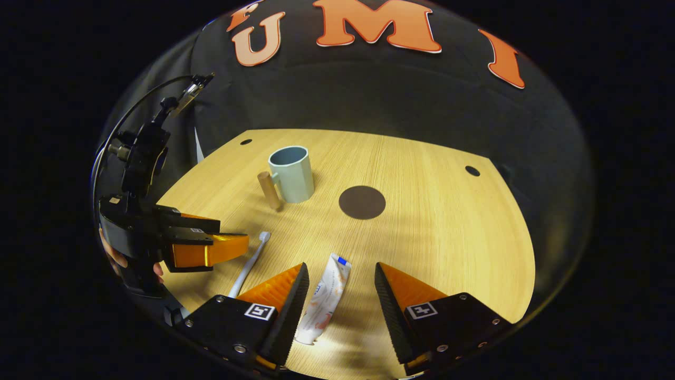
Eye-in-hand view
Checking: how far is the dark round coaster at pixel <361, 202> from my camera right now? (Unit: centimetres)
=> 31.2cm.
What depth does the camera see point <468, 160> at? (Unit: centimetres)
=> 41.4cm.
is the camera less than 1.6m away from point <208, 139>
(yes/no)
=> Yes.
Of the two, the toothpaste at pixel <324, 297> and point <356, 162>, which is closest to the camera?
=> The toothpaste at pixel <324, 297>.
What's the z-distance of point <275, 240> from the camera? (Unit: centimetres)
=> 25.9cm.
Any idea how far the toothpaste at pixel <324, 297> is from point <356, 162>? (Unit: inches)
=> 13.7in.
